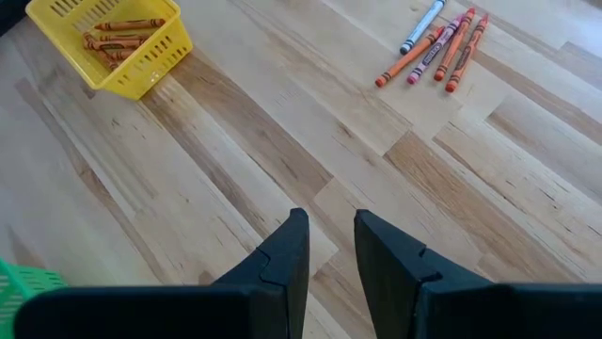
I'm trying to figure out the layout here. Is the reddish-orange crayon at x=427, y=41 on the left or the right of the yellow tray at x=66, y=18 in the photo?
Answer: right
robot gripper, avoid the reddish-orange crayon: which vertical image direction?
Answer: down
